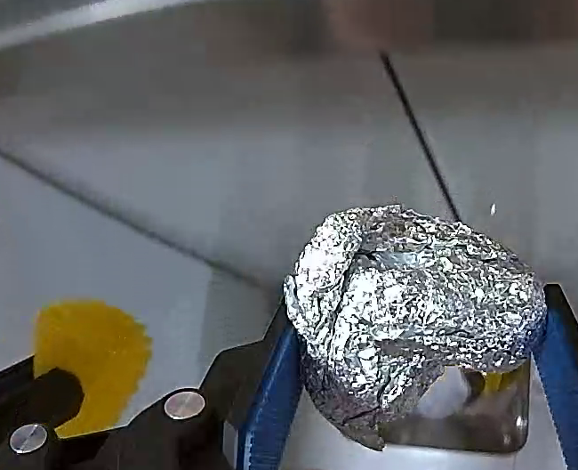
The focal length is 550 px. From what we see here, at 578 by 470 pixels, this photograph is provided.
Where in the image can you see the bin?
(471, 427)

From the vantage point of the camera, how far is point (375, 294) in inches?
3.92

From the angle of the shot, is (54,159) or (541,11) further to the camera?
(54,159)

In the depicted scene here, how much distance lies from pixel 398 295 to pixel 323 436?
0.87 meters

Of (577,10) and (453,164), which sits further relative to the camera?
(453,164)

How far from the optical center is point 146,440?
76 millimetres

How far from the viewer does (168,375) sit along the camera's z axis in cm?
68.3

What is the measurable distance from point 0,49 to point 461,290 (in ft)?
0.64

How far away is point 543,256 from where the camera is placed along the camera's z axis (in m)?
0.47

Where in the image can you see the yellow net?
(91, 357)

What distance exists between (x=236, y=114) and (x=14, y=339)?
341 mm

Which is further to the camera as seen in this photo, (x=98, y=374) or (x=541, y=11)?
(x=98, y=374)

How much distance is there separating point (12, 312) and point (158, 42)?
1.290 feet

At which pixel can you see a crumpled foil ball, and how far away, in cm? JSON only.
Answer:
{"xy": [409, 304], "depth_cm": 9.7}

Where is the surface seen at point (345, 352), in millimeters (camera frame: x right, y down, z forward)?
(10, 22, 100)

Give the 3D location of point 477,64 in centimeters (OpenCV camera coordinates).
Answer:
(7.2, -6.6, 19.6)

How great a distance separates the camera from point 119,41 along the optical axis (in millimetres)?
172

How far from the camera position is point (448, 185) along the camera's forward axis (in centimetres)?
32.8

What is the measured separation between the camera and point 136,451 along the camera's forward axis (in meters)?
0.07

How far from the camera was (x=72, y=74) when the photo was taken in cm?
20.0
